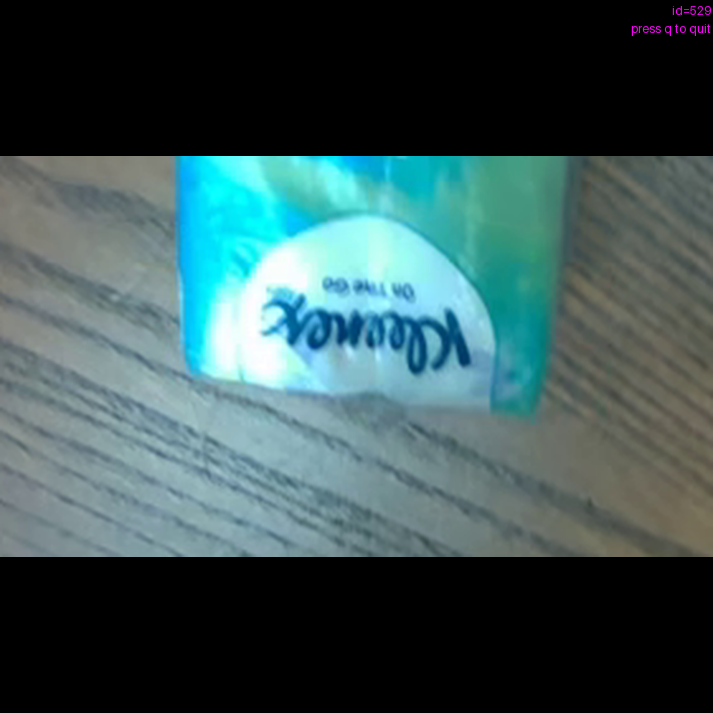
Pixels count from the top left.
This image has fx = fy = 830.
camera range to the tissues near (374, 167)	0.10 m
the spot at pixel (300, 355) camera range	0.11 m
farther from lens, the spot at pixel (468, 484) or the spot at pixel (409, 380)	the spot at pixel (468, 484)
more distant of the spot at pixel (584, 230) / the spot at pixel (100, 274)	the spot at pixel (100, 274)
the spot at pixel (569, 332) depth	0.13 m
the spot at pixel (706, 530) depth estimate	0.14 m
